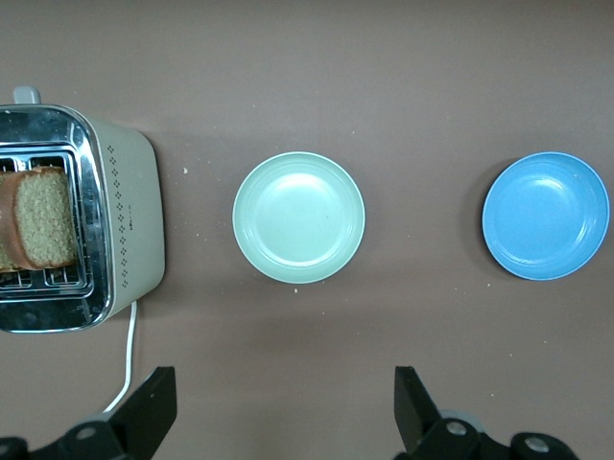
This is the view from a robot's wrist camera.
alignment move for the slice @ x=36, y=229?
26.5 centimeters left; 4.8 centimeters up.
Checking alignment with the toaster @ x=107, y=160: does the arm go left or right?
Left.
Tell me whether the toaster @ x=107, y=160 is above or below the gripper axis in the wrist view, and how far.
12.2 centimeters up.
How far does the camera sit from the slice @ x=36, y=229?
Roughly 37.1 centimeters.
